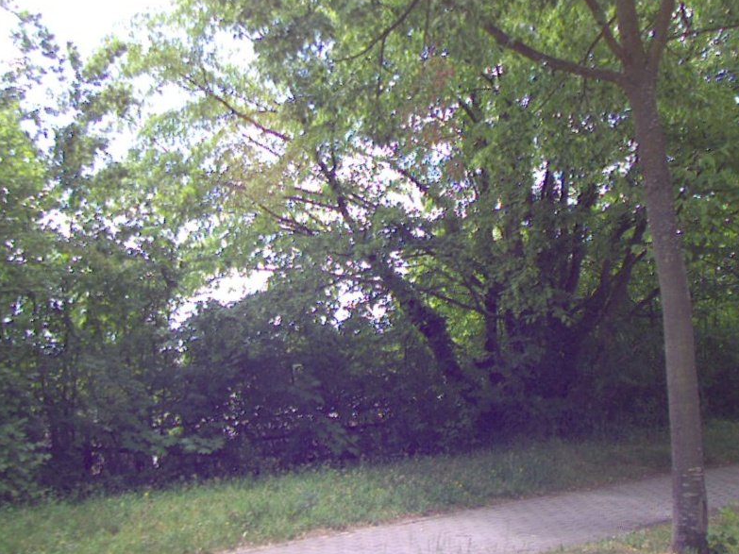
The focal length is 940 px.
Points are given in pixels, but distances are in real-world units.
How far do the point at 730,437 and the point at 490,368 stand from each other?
3.34 m

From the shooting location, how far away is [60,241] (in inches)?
389

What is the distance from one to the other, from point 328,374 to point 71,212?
435 centimetres

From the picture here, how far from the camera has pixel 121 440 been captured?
34.8 ft

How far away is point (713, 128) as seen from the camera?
11.6m

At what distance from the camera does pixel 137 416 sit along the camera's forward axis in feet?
35.7

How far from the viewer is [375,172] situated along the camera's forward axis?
1556 cm

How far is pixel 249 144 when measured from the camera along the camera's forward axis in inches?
582

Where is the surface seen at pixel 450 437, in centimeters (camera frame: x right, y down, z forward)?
(116, 226, 1382)

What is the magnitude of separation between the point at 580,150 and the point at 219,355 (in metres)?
6.76

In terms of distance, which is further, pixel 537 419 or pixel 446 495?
pixel 537 419

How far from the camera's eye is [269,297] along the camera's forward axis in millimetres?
11568

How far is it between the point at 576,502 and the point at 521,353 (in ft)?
15.5

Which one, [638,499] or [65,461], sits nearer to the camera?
[638,499]

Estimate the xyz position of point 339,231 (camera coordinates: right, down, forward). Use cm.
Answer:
(-41, -55, 1209)

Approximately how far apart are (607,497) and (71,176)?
6871mm

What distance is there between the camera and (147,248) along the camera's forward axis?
12.3m

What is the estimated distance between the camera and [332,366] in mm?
14007

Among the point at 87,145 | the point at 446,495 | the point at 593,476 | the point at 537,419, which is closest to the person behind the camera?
the point at 446,495

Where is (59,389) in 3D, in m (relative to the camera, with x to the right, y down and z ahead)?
(-3.79, 1.32, 11.09)

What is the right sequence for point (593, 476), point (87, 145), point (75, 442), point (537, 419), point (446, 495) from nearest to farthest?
point (446, 495) < point (593, 476) < point (75, 442) < point (87, 145) < point (537, 419)

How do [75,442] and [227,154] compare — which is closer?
[75,442]

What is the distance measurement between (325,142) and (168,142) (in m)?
4.54
